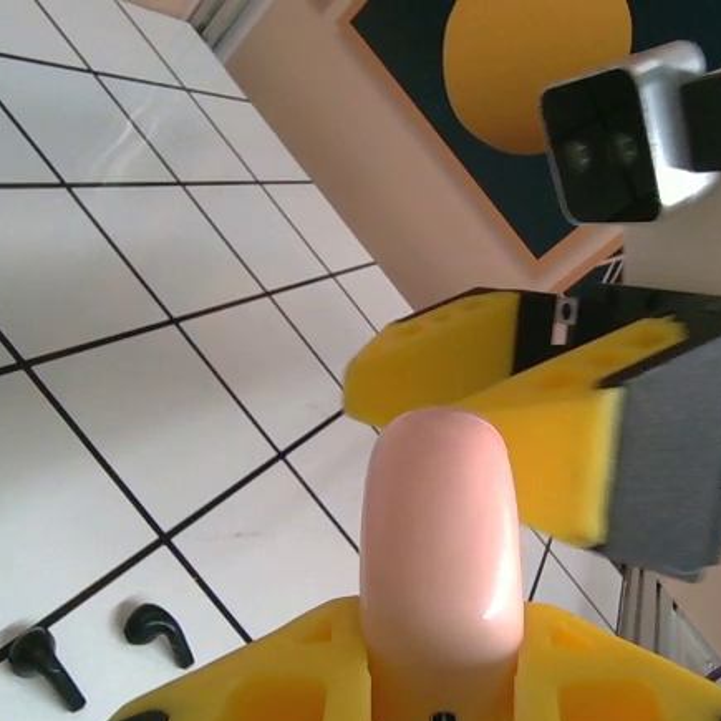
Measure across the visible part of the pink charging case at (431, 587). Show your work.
True size ≈ 1.9 cm
Endpoints: (360, 587), (522, 587)
Size in the image = 522 - 360 = 162 px
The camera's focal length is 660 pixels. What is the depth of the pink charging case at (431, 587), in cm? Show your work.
Distance = focal length * true size / size in the image = 660 * 1.9 / 162 = 7.7 cm
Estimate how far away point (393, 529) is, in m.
0.077
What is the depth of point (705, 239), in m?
0.175
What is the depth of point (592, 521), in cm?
13.1
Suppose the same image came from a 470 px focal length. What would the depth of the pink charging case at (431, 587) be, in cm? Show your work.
Distance = focal length * true size / size in the image = 470 * 1.9 / 162 = 5.5 cm
